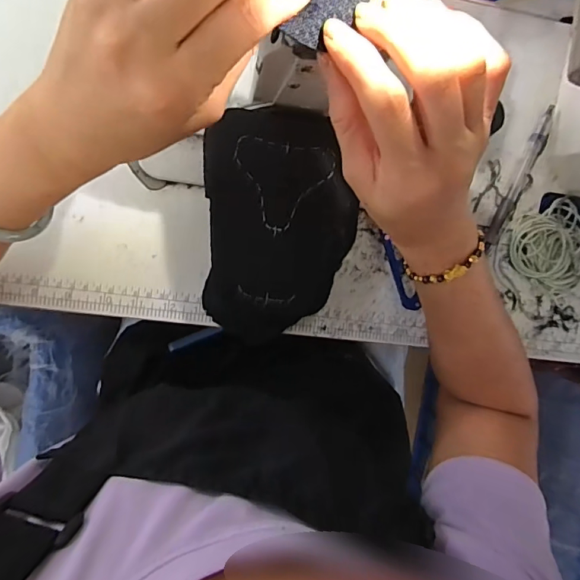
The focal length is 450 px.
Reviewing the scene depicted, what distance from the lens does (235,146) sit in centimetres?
31.0

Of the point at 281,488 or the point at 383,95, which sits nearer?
the point at 383,95

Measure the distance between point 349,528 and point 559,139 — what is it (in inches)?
14.41

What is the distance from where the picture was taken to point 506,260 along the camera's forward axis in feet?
1.364

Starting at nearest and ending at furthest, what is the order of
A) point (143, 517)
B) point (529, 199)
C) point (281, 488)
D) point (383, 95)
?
point (383, 95), point (143, 517), point (281, 488), point (529, 199)

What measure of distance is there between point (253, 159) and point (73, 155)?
0.130 metres

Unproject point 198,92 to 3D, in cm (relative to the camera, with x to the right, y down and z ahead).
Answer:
(-3.4, -7.4, 16.7)

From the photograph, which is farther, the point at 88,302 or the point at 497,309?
the point at 88,302

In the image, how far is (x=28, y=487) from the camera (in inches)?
8.73

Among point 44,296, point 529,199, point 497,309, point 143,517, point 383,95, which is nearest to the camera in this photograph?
point 383,95

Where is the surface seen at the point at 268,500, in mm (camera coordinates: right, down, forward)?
(-12, 113, 240)

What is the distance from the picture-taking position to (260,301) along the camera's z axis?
324 millimetres

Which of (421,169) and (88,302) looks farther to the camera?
(88,302)

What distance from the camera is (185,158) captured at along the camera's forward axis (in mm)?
368

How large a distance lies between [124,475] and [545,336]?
383mm

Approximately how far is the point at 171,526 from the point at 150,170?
26.8 cm

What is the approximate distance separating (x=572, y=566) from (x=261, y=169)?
718 millimetres

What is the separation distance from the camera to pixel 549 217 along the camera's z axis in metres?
0.408

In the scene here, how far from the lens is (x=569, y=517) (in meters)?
0.643

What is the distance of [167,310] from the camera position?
0.378 metres

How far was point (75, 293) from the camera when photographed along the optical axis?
1.200 ft

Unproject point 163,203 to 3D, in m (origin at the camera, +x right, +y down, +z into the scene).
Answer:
(-0.105, -0.072, 0.372)

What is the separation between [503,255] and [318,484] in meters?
0.280
